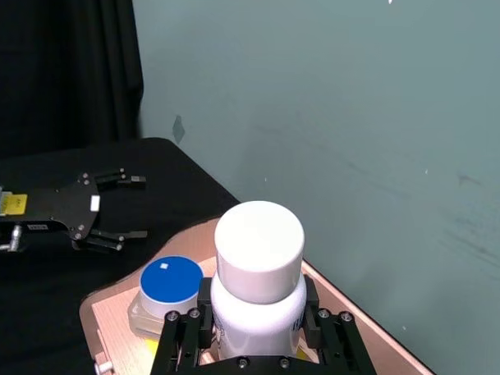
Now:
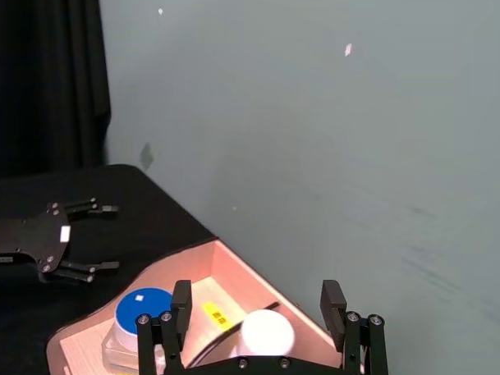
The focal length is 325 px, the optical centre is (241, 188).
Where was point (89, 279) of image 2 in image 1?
[119, 247]
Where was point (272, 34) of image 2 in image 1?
out of view
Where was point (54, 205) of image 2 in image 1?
[85, 175]
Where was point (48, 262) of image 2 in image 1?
[80, 230]
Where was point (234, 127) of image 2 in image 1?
[264, 94]
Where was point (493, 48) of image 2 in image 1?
out of view
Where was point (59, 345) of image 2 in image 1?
[91, 308]
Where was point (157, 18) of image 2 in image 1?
out of view
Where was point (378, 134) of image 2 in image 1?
[423, 94]
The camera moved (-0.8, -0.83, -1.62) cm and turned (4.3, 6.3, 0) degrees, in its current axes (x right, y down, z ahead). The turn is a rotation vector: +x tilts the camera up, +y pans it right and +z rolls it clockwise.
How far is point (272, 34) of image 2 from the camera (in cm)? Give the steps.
In image 1: out of view, so can't triangulate
Estimated depth ≈ 43.8 cm
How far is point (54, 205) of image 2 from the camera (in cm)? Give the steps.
In image 1: (85, 175)
Lens distortion: small
Without the rotation = (85, 175) rotated by (-4.3, -6.3, 0) degrees = (38, 199)
Parallax in x = 38 - 54 = -16 px
Pixels from centre = 38 - 241 = -203 px
Depth = (focal length * move right - pixels from centre * move ahead) / parallax = (325 * (-0.8) - (-203) * (-1.62)) / (-16) = (-260 - 328.86) / (-16) = -588.86 / (-16) = 36.8 cm
